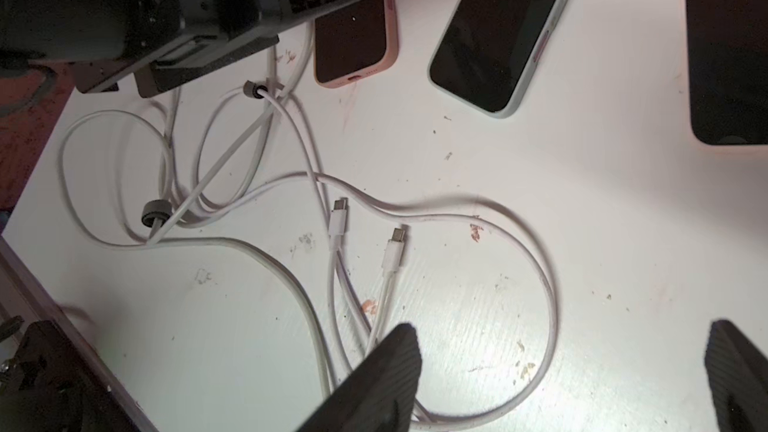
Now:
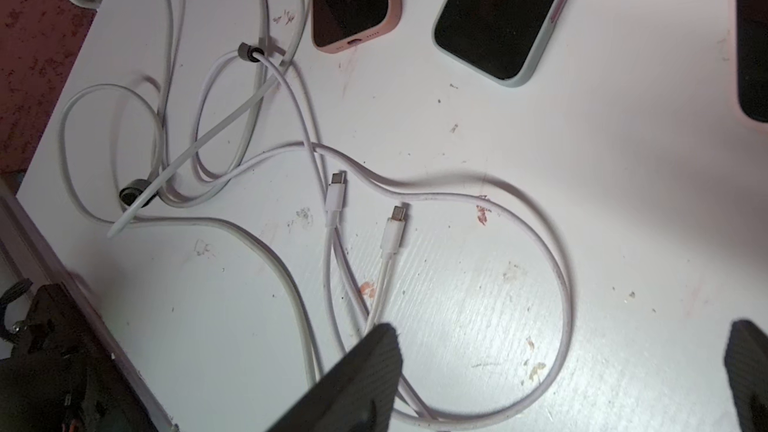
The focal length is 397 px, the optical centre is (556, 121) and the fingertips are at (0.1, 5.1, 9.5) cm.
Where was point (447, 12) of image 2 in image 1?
[441, 52]
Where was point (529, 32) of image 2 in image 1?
[515, 70]
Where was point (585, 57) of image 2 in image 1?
[564, 91]
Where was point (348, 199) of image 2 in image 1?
[349, 223]
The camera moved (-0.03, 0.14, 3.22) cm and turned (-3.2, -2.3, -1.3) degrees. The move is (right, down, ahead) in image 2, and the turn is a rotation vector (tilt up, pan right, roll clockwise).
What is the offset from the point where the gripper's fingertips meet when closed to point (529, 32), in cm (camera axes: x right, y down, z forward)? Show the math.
In image 1: (515, 70)
Lens distortion: small, but non-square pixels can throw off triangulation
Depth by eye ≈ 22.7 cm
Right of the camera ≈ -1.5 cm
Down from the camera ≈ -4.7 cm
From the fingertips = (right, down, depth) - fingertips = (-1.5, -4.7, 22.7) - (0.1, 5.1, 9.5) = (-1.6, -9.8, 13.2) cm
Between the fingers? no
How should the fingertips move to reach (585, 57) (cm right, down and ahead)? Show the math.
In image 1: (564, 91)
Lens distortion: small, but non-square pixels can throw off triangulation
Depth by eye ≈ 22.1 cm
Right of the camera ≈ 1.6 cm
Down from the camera ≈ -3.3 cm
From the fingertips = (right, down, depth) - fingertips = (1.6, -3.3, 22.1) - (0.1, 5.1, 9.5) = (1.5, -8.4, 12.6) cm
Between the fingers? no
